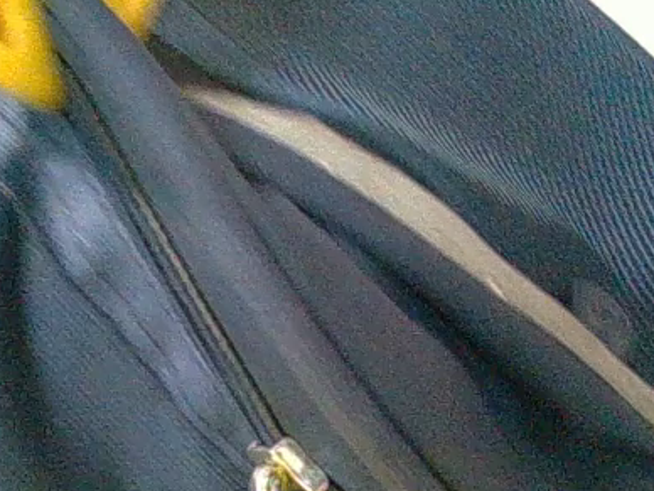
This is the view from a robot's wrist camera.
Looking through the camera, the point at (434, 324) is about 9.2 centimetres away.
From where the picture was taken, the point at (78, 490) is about 7.7 centimetres away.
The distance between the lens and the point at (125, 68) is 7.4 centimetres.
